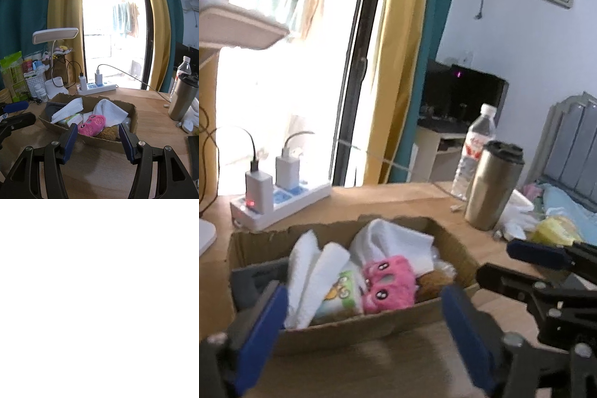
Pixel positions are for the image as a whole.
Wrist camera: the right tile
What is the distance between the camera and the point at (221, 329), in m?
around 0.19 metres

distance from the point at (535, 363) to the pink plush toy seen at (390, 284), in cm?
around 19 centimetres

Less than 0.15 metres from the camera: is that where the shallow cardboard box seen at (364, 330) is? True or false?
false

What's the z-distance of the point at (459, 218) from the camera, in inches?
around 21 inches

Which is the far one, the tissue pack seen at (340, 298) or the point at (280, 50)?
the point at (280, 50)

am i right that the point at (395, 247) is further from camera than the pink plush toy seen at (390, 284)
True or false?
true

